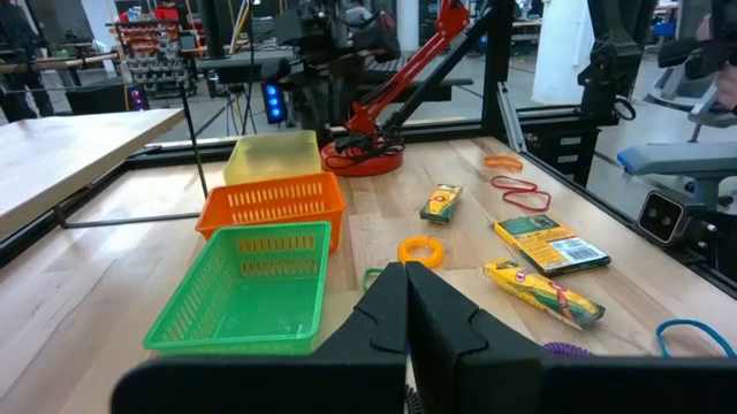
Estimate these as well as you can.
- Which way, and how far, should the hand shift sideways to be centered on the green tray at (244, 306), in m? Use a full sentence.
- The off-center distance of the green tray at (244, 306) from the gripper centerline is 0.129 metres left.
- Which lies nearer to the arm's fingertips, the yellow crayon box at (574, 309) or the orange tray at (297, 199)? Use a full sentence.
- Between the yellow crayon box at (574, 309) and the orange tray at (297, 199), the end effector is closest to the yellow crayon box.
- How far above or below the gripper's pointing line does the green tray at (244, 306) sit in the in-hand camera, in m? Use a full sentence.
- In the end effector frame, the vertical misalignment between the approach axis and the green tray at (244, 306) is 0.146 metres down.
- if the hand moves 0.3 metres straight ahead, does it still fall short of the green tray at (244, 306)
(Y/N)
- N.
